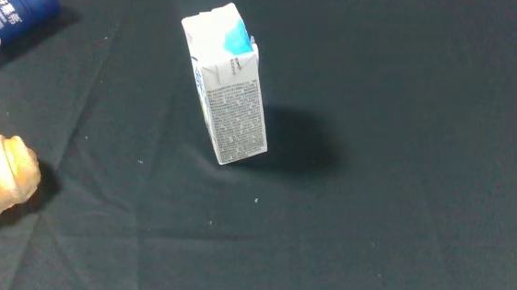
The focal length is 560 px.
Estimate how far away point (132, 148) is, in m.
0.49
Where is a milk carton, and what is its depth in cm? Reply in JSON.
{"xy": [228, 88], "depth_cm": 41.1}
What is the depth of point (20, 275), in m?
0.42
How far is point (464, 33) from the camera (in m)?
0.57
